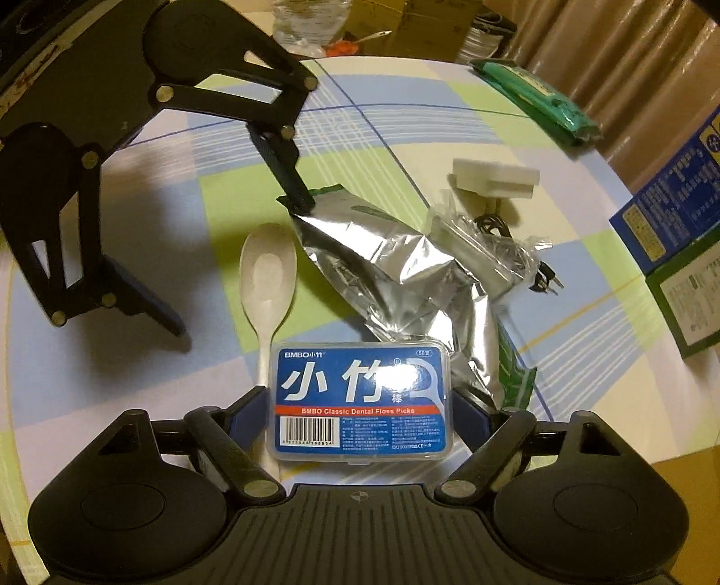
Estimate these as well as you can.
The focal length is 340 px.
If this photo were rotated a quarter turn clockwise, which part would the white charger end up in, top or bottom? bottom
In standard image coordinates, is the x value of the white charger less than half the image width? no
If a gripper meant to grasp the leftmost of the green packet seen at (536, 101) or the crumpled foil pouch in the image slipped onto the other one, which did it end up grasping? the green packet
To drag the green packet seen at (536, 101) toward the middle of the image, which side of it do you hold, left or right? left
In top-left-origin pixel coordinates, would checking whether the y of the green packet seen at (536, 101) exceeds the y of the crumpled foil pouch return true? no
